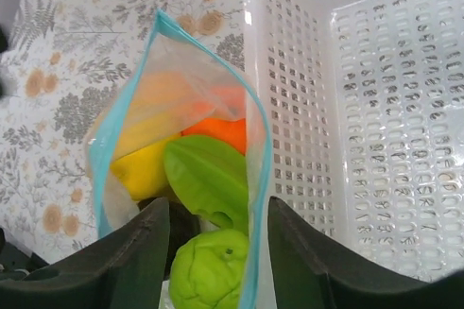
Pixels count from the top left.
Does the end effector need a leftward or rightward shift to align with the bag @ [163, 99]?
left

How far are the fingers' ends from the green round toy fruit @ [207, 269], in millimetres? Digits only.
100

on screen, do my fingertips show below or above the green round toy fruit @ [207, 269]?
above

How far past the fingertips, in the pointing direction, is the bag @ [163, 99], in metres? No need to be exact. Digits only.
0.12

